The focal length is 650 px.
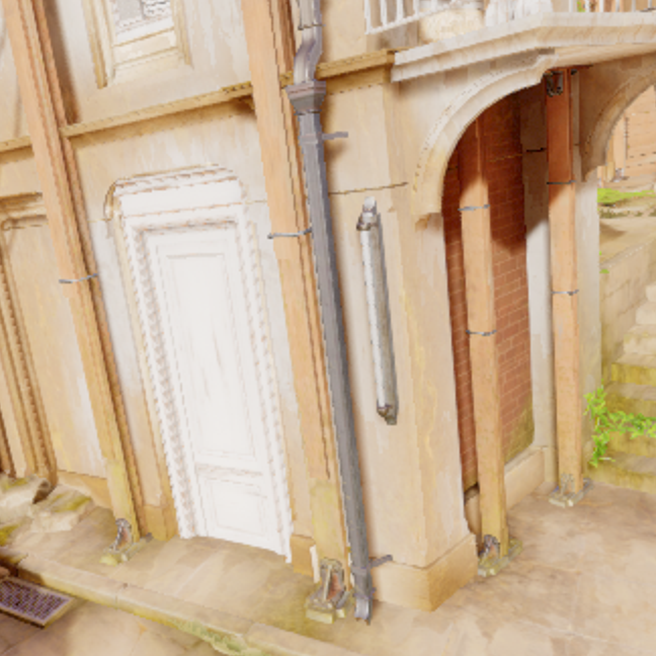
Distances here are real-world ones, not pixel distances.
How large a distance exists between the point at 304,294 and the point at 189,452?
8.57ft

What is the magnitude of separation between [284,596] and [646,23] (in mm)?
5444

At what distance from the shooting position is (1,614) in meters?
6.22

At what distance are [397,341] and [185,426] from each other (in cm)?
273

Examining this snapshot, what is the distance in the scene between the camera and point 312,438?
5674mm

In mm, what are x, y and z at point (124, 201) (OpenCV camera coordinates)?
(-2035, -1257, 6149)

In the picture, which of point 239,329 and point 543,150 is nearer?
point 239,329

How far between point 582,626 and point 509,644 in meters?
0.63

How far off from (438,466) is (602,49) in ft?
11.3

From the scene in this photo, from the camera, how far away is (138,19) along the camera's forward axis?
5950mm

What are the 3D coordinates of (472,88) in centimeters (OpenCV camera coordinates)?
(91, -159, 451)

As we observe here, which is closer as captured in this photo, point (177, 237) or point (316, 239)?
point (316, 239)

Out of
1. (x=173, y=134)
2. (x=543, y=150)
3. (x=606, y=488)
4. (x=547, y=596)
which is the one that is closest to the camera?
(x=173, y=134)

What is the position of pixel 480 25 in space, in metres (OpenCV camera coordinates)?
(1.38, -2.88, 6.48)

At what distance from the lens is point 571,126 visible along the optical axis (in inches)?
259

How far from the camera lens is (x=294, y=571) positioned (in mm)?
6470

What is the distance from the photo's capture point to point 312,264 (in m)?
5.32

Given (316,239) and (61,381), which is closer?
(316,239)

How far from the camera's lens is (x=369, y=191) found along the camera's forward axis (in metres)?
5.01

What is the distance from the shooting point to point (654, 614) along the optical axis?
18.9 feet

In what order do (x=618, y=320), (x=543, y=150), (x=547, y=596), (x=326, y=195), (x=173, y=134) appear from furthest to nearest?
1. (x=618, y=320)
2. (x=543, y=150)
3. (x=547, y=596)
4. (x=173, y=134)
5. (x=326, y=195)

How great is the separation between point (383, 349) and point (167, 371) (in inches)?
103

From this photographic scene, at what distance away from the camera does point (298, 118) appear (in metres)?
4.69
